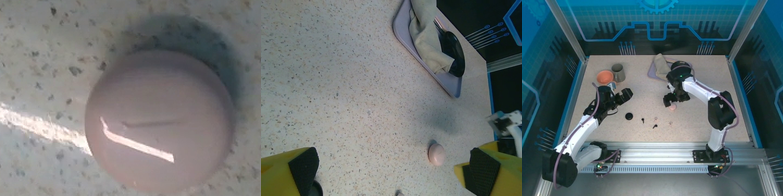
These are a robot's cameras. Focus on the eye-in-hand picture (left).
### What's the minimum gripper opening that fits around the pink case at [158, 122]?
Around 4.8 cm

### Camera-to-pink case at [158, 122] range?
Around 13.2 cm

